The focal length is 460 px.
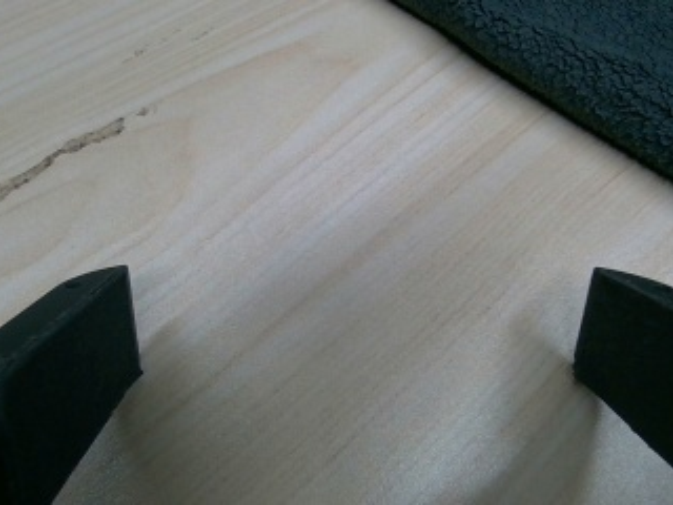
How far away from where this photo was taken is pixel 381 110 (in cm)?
13.1

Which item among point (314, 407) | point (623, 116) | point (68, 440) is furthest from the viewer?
point (623, 116)

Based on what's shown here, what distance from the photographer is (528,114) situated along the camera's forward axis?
0.435 ft

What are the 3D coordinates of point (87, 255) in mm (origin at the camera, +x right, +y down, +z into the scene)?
(-60, 1, 107)

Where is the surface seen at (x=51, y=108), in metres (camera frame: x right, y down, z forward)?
(-0.082, -0.041, 0.127)

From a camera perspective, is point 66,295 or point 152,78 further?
point 152,78

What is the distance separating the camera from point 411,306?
10.5 cm

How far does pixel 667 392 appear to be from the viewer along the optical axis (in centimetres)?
6.8

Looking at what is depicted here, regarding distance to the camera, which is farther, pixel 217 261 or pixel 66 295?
pixel 217 261

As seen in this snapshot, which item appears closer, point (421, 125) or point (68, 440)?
point (68, 440)

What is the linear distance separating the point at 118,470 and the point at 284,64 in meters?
0.115

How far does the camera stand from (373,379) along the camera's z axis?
97 mm

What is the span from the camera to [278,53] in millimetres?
140

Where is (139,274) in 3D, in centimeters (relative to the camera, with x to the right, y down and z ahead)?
(-4.6, 0.5, 10.5)

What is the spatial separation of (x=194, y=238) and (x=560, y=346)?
3.44 inches

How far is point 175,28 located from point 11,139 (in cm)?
6.0

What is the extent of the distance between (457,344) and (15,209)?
11.2cm

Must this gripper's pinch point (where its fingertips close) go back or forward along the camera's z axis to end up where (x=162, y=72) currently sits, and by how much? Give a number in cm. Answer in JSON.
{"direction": "forward", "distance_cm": 2.1}

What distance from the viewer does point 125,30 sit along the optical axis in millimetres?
142

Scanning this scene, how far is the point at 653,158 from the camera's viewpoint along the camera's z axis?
0.123 metres

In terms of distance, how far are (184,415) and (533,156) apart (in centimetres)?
10.9

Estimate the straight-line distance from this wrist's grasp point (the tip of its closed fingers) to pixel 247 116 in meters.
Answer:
0.056

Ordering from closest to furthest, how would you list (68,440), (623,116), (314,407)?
(68,440) → (314,407) → (623,116)

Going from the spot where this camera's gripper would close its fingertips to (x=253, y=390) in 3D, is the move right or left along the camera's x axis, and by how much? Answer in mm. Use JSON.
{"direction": "left", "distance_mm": 22}

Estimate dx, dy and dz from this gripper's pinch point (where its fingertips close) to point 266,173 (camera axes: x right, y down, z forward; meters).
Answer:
(-0.023, -0.028, 0.006)

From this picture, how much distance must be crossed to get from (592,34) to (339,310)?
114mm

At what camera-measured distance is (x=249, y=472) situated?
0.088 metres
